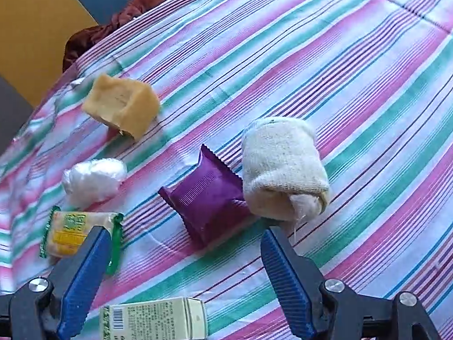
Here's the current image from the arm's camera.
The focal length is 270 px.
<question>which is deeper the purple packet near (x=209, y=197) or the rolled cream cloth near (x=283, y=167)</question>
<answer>the purple packet</answer>
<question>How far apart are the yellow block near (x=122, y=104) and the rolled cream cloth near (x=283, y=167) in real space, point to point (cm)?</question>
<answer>approx. 19.0cm</answer>
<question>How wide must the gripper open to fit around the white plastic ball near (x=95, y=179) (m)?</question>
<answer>approx. 0.042m</answer>
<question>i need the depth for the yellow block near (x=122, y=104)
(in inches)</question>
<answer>approx. 11.2in</answer>
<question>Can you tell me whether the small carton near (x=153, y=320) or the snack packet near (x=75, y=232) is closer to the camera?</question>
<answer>the small carton</answer>
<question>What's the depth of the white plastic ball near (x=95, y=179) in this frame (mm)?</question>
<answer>approx. 260mm</answer>
